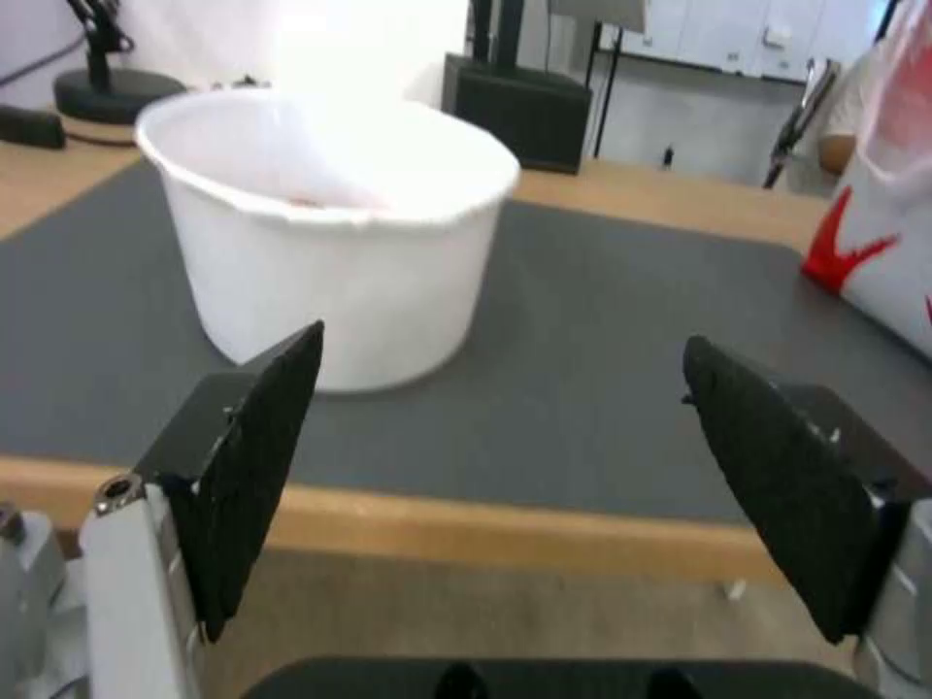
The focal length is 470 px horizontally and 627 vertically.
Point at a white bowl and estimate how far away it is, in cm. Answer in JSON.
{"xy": [383, 263], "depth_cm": 23.8}
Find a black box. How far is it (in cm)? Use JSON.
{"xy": [535, 110], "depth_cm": 67.0}
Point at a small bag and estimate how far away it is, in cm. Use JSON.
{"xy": [872, 246], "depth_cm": 45.0}
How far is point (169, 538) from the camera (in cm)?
7.4
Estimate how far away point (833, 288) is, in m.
0.51
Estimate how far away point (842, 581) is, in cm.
7.9
